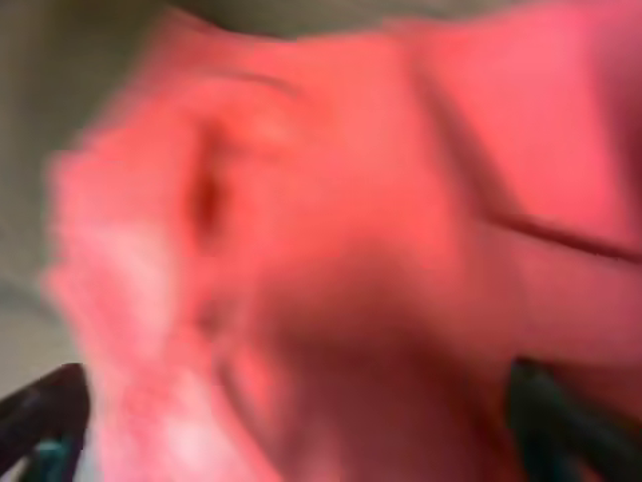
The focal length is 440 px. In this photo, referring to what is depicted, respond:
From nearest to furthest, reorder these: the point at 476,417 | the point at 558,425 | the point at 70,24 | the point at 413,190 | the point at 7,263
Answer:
the point at 558,425
the point at 476,417
the point at 413,190
the point at 7,263
the point at 70,24

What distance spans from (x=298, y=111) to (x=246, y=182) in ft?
0.108

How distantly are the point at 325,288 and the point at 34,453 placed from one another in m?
0.083

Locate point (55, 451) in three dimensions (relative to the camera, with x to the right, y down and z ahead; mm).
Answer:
(-52, 41, 81)

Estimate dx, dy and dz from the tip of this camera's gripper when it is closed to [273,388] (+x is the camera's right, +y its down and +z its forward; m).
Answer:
(-0.008, 0.010, 0.035)

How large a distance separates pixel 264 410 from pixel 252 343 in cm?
2.0

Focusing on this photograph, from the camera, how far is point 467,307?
12.3 cm

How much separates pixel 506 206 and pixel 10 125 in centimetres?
25.0

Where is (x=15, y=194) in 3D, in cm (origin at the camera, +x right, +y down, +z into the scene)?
(-15.8, -2.4, 21.3)

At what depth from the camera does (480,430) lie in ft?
0.373

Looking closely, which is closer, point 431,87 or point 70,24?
point 431,87

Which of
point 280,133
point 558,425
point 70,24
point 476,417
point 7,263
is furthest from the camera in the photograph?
point 70,24

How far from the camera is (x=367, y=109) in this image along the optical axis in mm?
152

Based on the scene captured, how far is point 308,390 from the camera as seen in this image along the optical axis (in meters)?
0.127

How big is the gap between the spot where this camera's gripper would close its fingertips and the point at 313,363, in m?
0.034

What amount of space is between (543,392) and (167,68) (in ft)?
0.628

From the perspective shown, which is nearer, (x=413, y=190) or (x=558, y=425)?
(x=558, y=425)

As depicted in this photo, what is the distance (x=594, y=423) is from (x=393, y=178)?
8.6cm

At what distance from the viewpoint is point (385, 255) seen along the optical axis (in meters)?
0.132

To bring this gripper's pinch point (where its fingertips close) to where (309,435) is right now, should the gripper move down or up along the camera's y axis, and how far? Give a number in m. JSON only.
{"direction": "down", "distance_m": 0.021}

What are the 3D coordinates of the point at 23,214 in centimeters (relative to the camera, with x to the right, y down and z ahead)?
(-15.0, -1.3, 20.8)

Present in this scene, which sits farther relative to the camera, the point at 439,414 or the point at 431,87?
the point at 431,87

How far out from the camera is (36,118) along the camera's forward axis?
22.1 centimetres

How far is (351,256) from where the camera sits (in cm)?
13.5

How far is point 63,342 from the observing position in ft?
0.606

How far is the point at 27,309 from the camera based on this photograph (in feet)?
0.639

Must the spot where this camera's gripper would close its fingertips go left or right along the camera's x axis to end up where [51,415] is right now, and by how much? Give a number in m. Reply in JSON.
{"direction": "left", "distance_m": 0.045}
